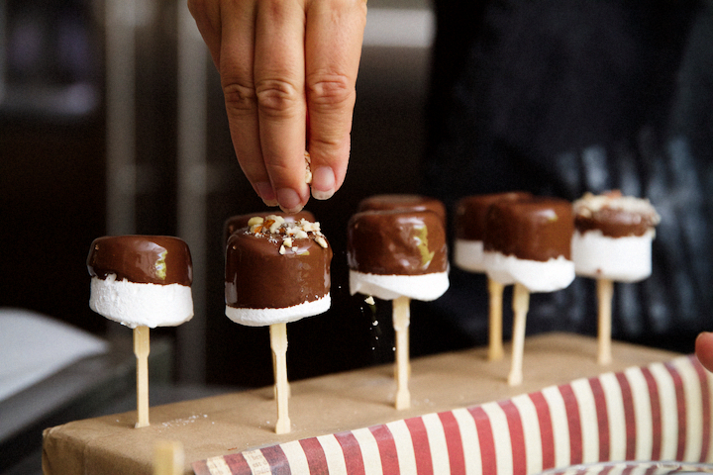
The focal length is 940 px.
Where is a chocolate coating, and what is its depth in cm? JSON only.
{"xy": [274, 271], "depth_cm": 31.4}
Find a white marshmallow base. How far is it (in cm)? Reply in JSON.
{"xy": [278, 313], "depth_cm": 31.7}
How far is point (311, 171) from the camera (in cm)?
31.8
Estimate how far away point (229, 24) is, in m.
0.304
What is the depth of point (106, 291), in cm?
32.3
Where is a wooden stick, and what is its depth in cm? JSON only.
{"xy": [402, 350], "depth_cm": 36.0}
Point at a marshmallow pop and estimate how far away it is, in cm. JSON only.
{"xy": [276, 284], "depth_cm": 31.5}
